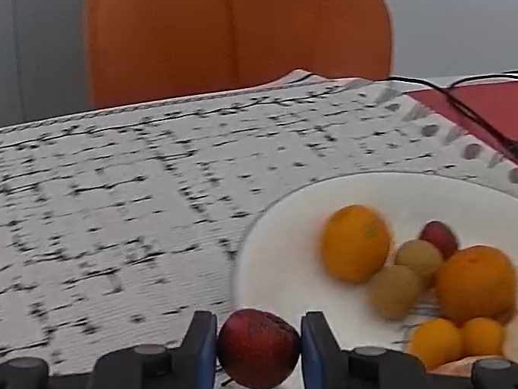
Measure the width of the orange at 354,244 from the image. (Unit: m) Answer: About 0.035 meters.
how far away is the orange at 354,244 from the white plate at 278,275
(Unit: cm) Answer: The distance is about 4.3 centimeters.
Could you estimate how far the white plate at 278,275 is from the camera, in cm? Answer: About 26.4 centimeters.
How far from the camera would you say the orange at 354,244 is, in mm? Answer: 279 millimeters.
